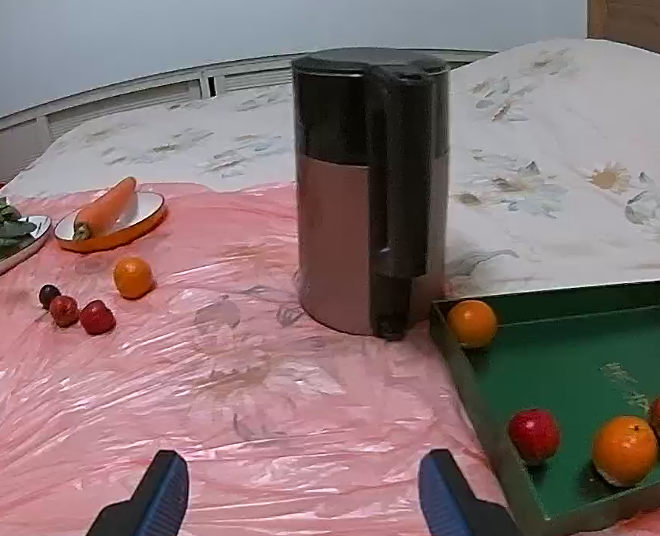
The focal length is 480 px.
Report the depth value at the green tray located at x=590, y=356. (Unit: centimeters) -> ~36.1 cm.
how about the point at x=19, y=379, is it farther than 56 cm from the camera
True or false? -> False.
Find the distance between the point at x=516, y=452 and the camera. (Unit: centimeters) -> ~24.1 cm.
So how much further back is the point at x=165, y=240 than the red apple located at x=534, y=434, then (centimeters)? -> ~33.3 cm.
depth from camera for the point at x=92, y=132
(Unit: centimeters) -> ~127.8 cm.
Please identify which of the point at x=279, y=147 and the point at x=158, y=55 is nearest the camera. -> The point at x=279, y=147.
